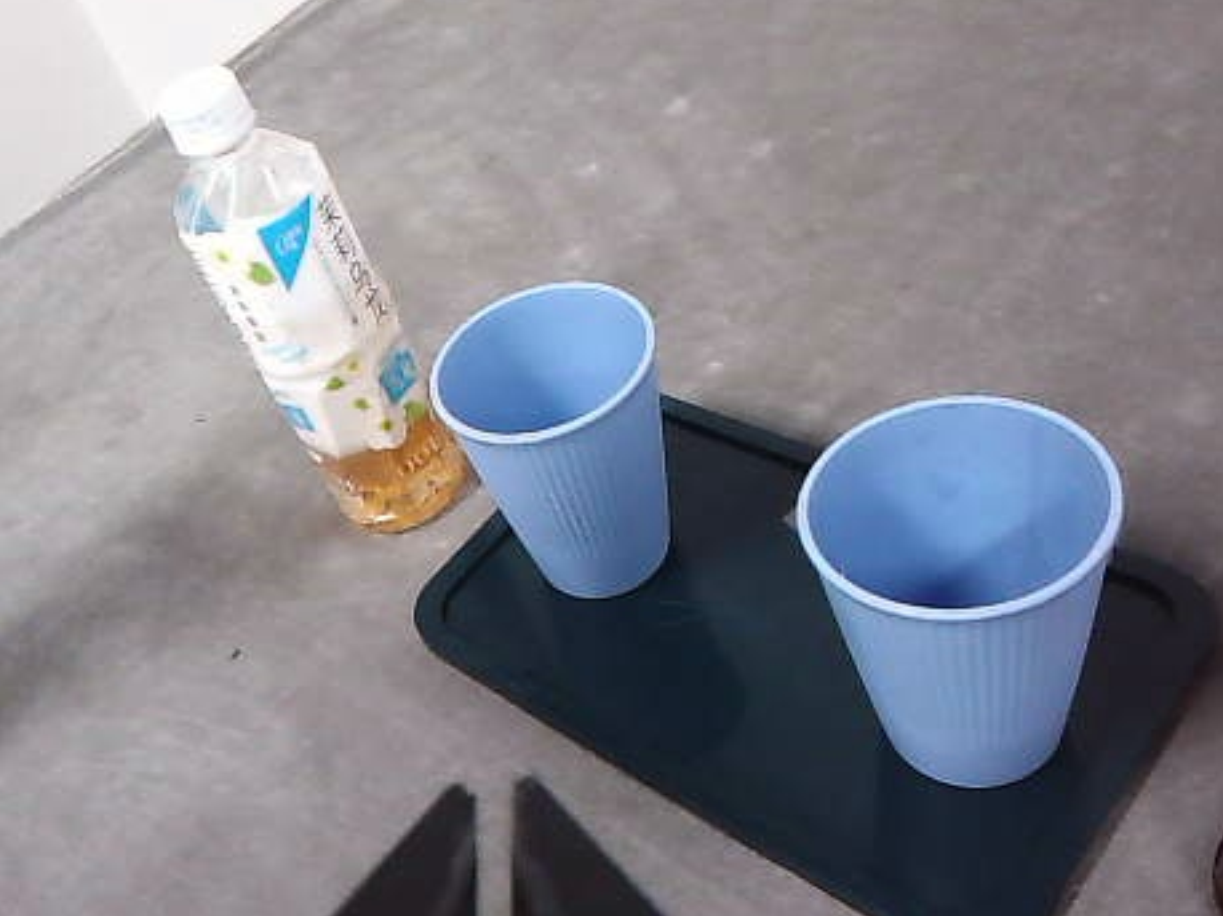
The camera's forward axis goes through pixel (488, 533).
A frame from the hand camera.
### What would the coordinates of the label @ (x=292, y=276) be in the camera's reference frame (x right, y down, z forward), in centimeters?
(-7.0, -9.2, 43.2)

